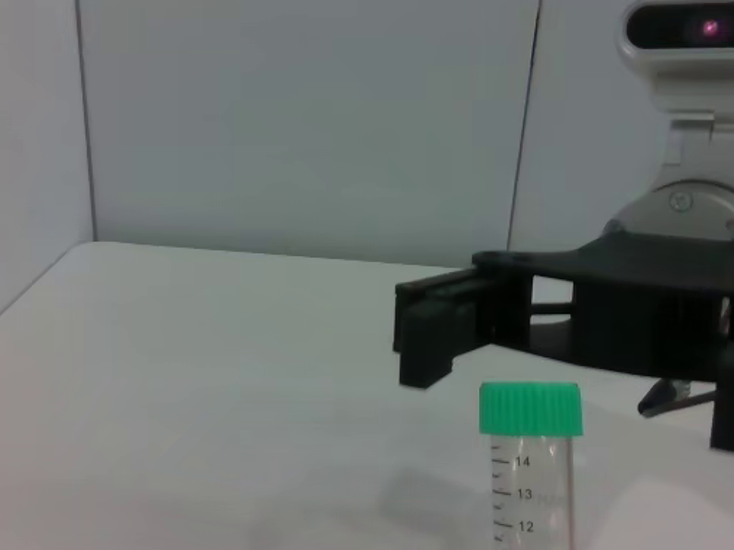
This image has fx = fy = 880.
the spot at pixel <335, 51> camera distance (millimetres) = 735
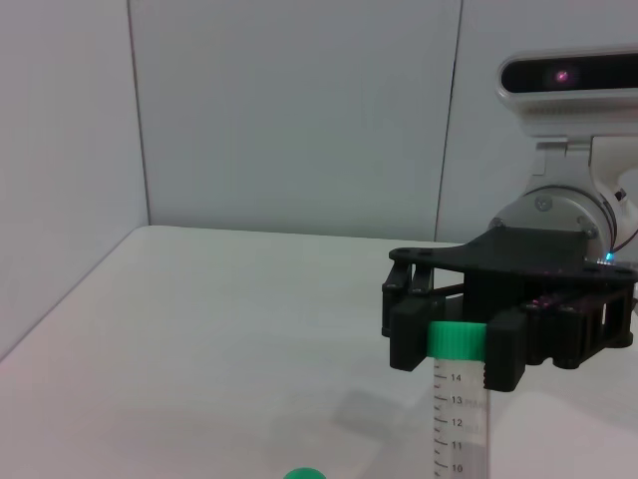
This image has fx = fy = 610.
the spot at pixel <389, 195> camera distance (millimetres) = 779
